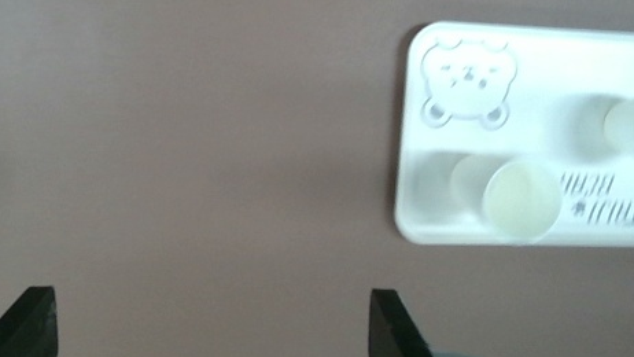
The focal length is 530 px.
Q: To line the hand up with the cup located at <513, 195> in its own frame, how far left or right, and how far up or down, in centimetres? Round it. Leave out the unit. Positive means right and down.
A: [+25, +4]
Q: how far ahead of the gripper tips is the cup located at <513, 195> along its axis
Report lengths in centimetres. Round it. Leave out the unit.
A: 32
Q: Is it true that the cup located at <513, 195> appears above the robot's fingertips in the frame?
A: yes
